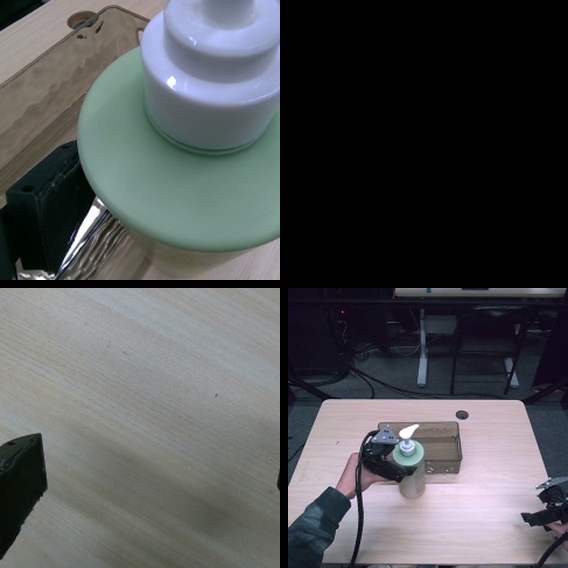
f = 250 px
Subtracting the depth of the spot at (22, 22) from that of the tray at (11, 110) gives -6.2 inches.
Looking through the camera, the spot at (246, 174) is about 2.5 inches away.
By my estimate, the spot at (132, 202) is 2.5 inches from the camera.
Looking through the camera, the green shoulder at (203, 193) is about 2.4 inches away.
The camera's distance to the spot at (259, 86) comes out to 2.0 inches.
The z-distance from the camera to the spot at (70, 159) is 3.2 inches.
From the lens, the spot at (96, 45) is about 12.0 inches away.
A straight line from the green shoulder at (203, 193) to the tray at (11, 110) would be 9.7 inches long.
